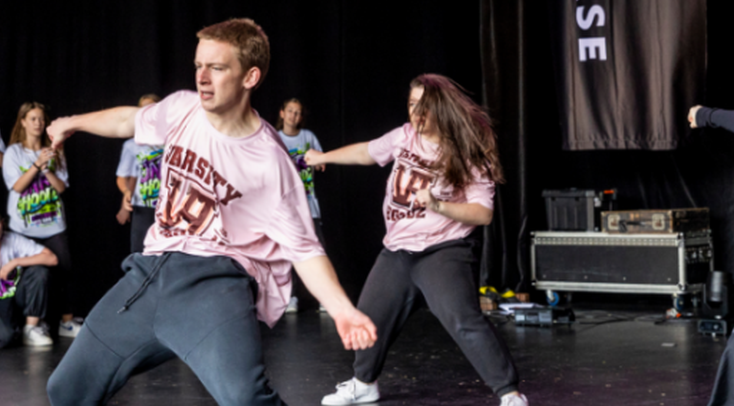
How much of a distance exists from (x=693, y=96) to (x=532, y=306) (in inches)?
78.5

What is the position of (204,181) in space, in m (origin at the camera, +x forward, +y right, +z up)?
(3.50, -0.46, 0.06)

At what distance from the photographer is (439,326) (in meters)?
8.53

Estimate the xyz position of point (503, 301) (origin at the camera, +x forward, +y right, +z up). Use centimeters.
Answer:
(958, 110, -80)

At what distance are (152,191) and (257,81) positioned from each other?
5308 mm

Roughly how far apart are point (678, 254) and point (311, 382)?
365 centimetres

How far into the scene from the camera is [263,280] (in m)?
3.63

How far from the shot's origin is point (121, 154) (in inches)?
370

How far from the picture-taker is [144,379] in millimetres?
6572

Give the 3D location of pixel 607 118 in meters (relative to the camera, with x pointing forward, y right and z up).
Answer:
(9.23, 1.88, 0.67)

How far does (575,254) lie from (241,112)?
6302 mm

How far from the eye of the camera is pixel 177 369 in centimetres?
692

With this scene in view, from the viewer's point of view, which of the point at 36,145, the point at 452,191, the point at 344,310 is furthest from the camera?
the point at 36,145

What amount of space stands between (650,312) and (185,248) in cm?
641

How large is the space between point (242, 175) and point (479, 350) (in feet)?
6.45

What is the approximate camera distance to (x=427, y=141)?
5.29 m

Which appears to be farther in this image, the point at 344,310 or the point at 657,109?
the point at 657,109

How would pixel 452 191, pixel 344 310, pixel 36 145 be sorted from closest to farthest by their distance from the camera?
pixel 344 310
pixel 452 191
pixel 36 145

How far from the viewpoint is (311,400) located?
5800mm

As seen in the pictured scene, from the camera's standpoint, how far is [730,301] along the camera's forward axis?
782 centimetres

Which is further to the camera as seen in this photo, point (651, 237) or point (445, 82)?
point (651, 237)

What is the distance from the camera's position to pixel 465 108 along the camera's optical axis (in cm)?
514

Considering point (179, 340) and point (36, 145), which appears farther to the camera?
point (36, 145)
